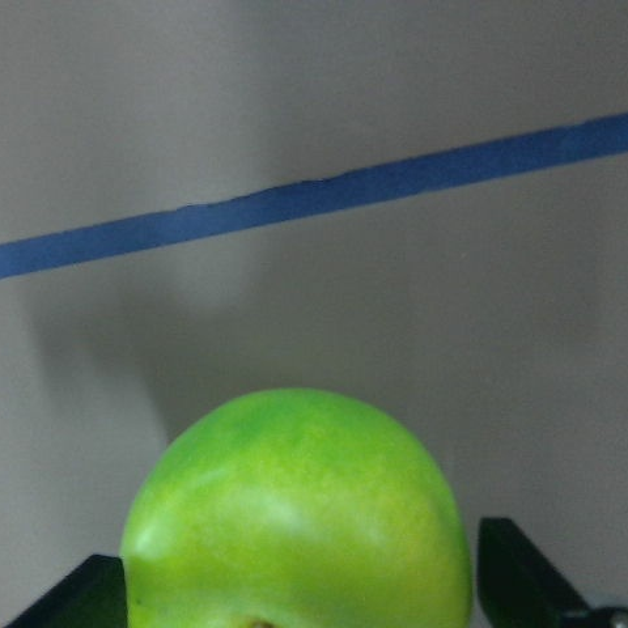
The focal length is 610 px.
fingertip-to-apple at (296,510) distance = 1.0in
